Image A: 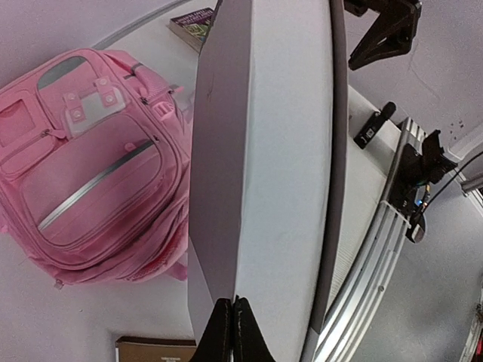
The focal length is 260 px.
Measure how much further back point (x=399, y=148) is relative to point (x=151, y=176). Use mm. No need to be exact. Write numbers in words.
Two hundred twenty-three millimetres.
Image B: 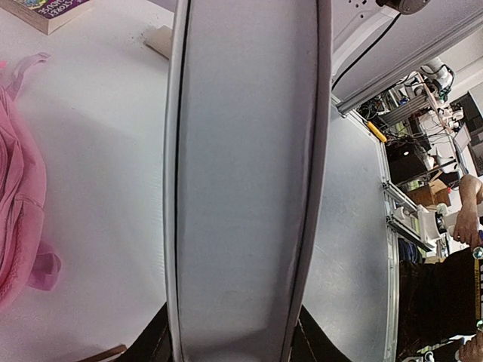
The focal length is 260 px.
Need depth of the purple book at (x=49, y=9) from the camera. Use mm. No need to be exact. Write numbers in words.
Three hundred seventeen millimetres.
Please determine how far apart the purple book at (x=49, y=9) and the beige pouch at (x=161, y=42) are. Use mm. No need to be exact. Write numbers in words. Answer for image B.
Two hundred forty millimetres.
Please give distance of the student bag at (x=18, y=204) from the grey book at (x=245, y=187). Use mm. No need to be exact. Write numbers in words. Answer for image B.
Two hundred seventy millimetres.
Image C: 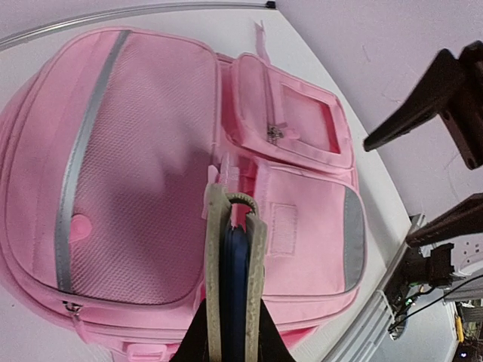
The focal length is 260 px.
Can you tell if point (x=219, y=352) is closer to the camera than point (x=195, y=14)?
Yes.
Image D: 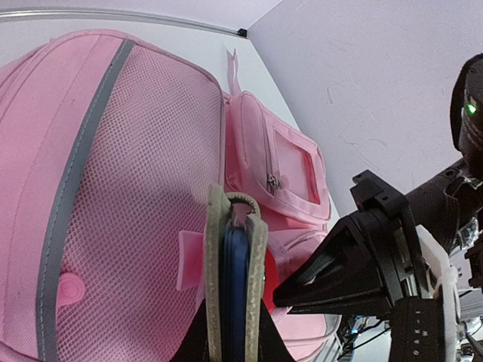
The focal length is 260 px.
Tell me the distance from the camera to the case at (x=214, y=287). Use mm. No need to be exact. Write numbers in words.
Sixty-two millimetres.
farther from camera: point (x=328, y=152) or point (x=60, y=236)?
Point (x=328, y=152).
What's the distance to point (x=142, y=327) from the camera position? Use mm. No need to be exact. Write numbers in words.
One hundred six millimetres.
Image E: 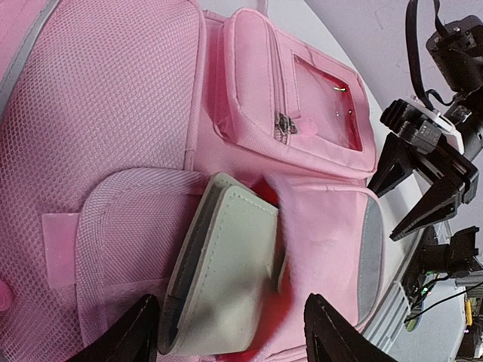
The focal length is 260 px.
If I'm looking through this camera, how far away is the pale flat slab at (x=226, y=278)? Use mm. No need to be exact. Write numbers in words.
Ninety-nine millimetres.
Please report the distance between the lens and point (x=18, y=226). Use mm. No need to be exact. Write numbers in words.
Seventy-two millimetres.
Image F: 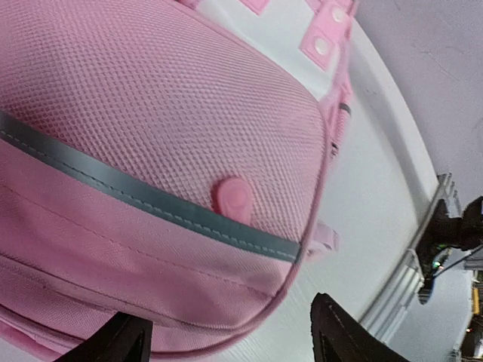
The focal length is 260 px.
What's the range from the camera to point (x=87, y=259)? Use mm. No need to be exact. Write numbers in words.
Seventy-eight millimetres.
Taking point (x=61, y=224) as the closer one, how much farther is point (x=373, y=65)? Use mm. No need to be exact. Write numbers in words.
Four hundred four millimetres.
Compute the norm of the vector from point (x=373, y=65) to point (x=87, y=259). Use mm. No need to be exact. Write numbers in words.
Six hundred five millimetres.
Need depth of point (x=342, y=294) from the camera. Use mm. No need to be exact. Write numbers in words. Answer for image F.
Three hundred nineteen millimetres.
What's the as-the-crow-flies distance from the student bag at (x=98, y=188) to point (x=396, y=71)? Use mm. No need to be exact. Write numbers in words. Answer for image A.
Six hundred eighty-eight millimetres.
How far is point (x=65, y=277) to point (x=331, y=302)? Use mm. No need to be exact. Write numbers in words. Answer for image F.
Ninety-nine millimetres.
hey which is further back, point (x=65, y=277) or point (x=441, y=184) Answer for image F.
Point (x=441, y=184).
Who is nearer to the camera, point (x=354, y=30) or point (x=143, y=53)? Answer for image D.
Point (x=143, y=53).
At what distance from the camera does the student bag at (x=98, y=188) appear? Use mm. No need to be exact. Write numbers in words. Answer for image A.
Three hundred thirteen millimetres.
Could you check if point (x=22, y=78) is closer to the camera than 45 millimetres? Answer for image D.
No.
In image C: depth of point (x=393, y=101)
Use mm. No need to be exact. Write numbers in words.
Five hundred thirty-three millimetres.
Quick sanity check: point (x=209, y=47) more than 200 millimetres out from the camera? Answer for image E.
No.
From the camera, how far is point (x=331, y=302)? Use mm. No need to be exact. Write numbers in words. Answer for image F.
Eighty-two millimetres.
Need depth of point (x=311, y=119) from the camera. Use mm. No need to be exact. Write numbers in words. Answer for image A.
Eighty-seven millimetres.
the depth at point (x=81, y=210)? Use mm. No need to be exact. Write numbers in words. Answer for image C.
One hundred thirty-one millimetres.
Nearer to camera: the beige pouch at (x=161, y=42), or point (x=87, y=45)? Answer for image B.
Point (x=87, y=45).
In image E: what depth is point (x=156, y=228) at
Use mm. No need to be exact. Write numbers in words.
One hundred one millimetres.
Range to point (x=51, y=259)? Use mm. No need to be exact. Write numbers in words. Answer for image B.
Two hundred forty-four millimetres.
